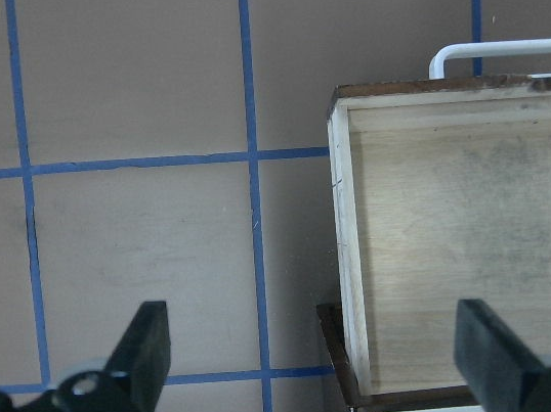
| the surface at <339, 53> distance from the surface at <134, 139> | 23.3 centimeters |
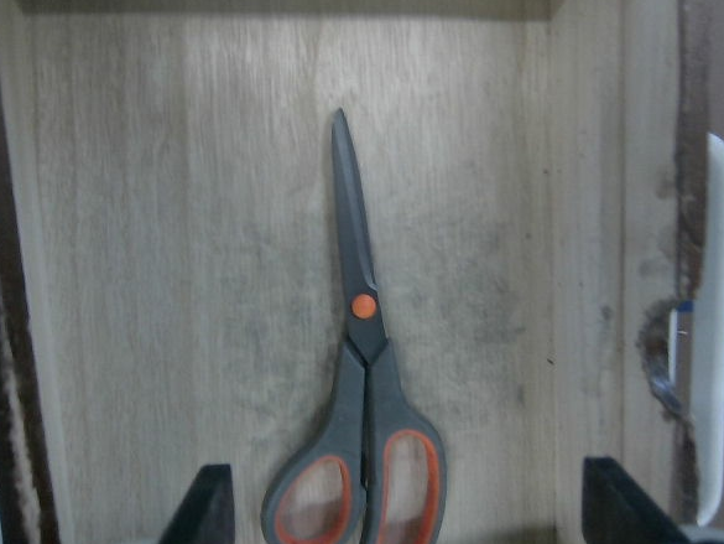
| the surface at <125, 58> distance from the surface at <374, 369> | 15.6 centimeters |
